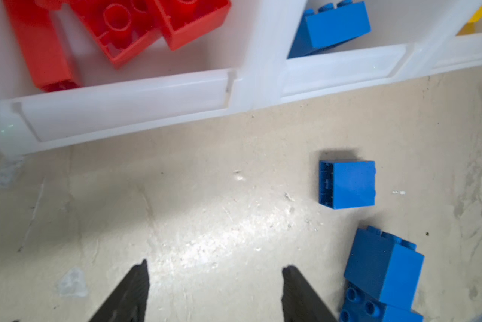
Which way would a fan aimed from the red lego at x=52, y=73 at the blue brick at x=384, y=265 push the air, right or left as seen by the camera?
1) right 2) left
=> 1
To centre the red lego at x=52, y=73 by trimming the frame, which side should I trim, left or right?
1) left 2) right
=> 2
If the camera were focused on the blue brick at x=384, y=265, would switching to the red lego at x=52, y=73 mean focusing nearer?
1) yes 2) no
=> 1
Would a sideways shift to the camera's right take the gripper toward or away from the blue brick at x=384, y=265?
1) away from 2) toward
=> 2
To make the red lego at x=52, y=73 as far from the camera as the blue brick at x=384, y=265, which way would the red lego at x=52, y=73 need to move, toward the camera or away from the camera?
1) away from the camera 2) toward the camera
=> 1
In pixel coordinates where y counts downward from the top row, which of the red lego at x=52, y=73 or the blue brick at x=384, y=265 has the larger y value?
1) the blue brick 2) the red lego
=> 1
